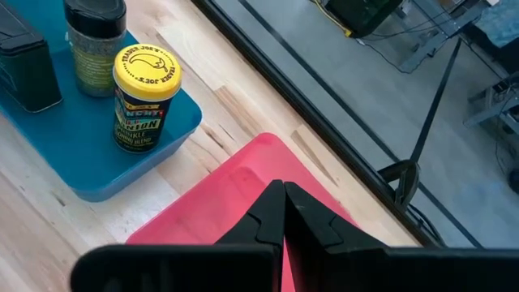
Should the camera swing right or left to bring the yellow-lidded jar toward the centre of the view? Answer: Left
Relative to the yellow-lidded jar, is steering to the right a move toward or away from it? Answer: Away from
